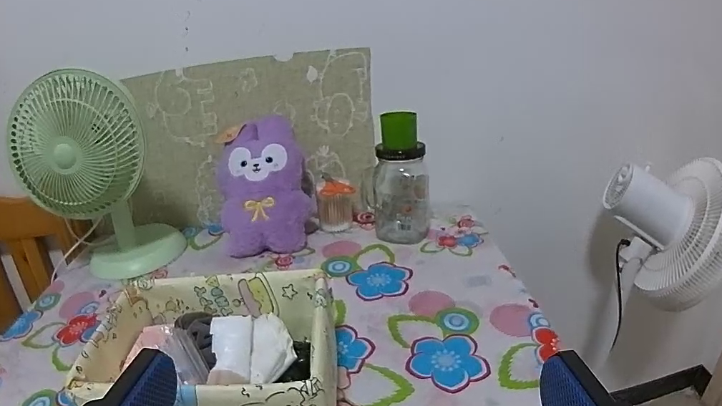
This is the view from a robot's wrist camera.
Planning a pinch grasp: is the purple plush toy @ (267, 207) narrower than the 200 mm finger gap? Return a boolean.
true
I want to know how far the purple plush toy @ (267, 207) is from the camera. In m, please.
roughly 0.628 m
